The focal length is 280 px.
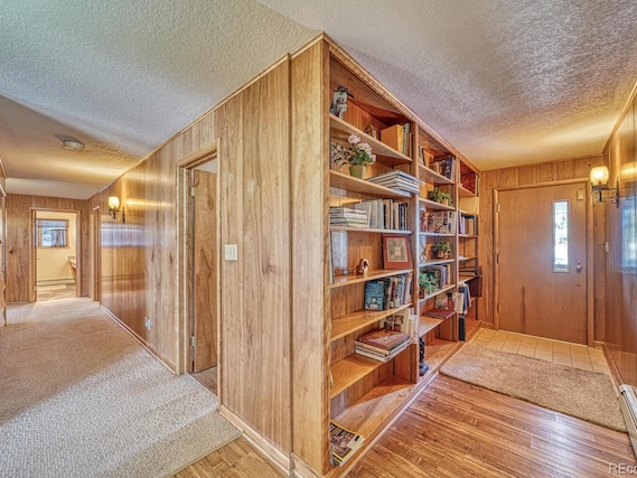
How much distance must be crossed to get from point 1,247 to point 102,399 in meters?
2.98

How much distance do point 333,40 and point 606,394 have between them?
3.30 m

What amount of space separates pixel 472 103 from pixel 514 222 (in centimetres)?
246

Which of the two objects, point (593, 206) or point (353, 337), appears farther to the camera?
point (593, 206)

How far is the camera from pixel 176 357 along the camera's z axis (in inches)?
103

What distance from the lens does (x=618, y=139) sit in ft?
7.76

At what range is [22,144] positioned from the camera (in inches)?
114

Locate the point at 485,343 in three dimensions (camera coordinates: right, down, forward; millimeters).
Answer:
(2059, 1283, 3372)

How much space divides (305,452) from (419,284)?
1.50 metres

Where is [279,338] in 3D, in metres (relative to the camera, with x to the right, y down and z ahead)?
(-0.22, 0.56, 1.57)

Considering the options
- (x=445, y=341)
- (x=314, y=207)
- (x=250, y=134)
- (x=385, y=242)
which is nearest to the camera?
(x=314, y=207)

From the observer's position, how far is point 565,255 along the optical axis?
11.3ft

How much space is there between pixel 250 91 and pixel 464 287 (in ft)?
9.83

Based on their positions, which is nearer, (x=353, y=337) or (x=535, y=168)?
(x=353, y=337)

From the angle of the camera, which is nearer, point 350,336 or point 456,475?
point 456,475

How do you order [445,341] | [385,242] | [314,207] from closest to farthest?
[314,207] < [385,242] < [445,341]

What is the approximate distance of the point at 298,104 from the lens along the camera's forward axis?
1491 millimetres

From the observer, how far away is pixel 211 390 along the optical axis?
236 cm

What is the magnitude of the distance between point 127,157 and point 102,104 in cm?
137

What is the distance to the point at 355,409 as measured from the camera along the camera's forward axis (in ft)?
6.38

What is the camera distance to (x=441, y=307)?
10.6 feet

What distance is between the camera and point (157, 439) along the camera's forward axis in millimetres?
1764

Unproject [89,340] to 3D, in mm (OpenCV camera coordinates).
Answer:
(-2906, 1293, 3553)
